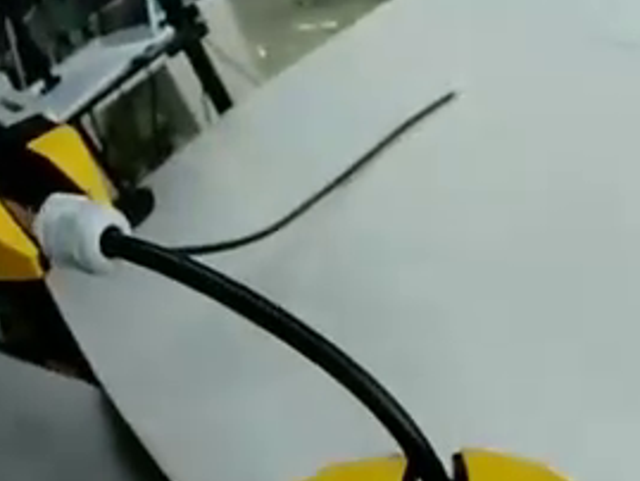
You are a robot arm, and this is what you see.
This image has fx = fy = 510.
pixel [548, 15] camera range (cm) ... 56.5
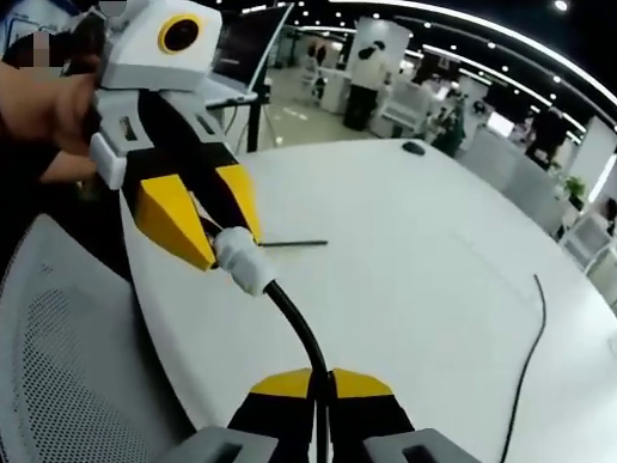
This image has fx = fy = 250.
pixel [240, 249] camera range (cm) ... 9.4
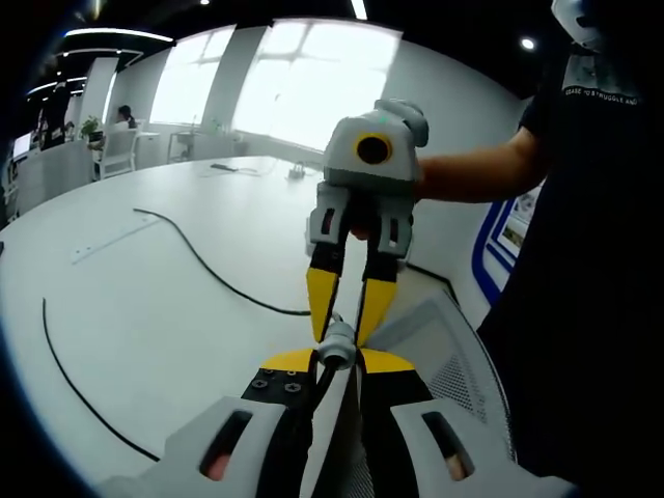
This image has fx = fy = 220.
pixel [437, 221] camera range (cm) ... 232.3
